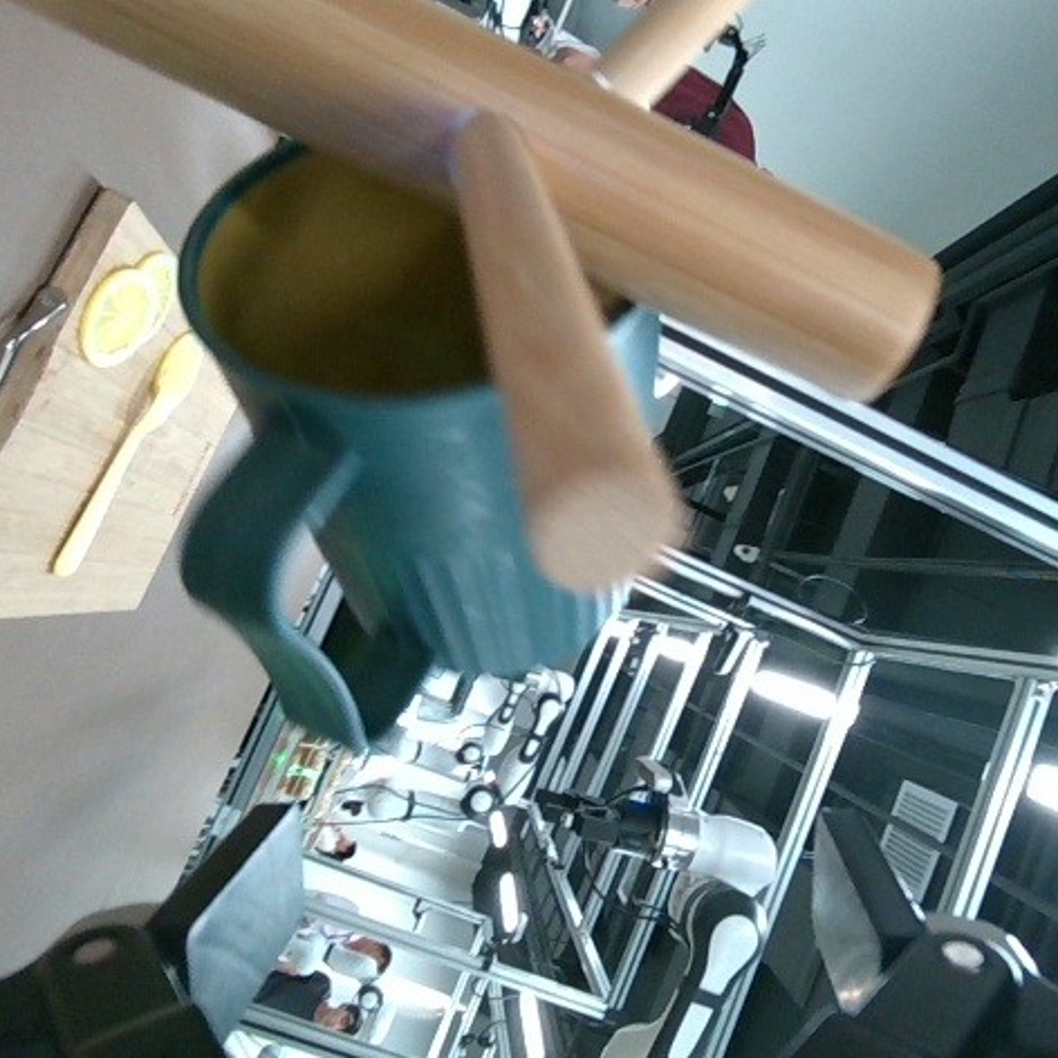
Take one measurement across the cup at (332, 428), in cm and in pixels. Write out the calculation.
Actual span ≈ 8.9 cm
Endpoints: (223, 189), (441, 664)
Span in pixels = √((441 - 223)² + (664 - 189)²) = 523 px
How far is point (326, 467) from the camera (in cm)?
12.1
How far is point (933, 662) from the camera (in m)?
1.66
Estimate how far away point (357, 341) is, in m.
0.13
